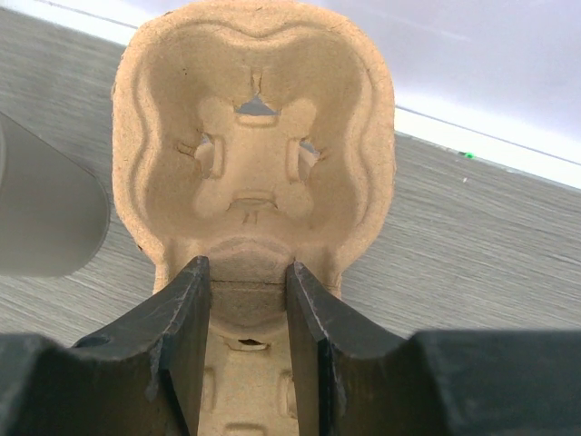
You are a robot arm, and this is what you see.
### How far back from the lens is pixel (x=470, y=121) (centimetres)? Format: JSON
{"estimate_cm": 35.3}

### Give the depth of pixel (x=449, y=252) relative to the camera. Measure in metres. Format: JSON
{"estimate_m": 0.331}

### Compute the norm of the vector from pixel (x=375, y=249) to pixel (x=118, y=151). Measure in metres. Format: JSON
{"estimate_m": 0.238}

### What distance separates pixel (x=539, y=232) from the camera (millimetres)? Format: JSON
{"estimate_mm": 338}

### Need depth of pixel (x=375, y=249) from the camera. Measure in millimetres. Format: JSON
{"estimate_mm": 329}

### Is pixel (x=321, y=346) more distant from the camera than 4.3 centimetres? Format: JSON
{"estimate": true}

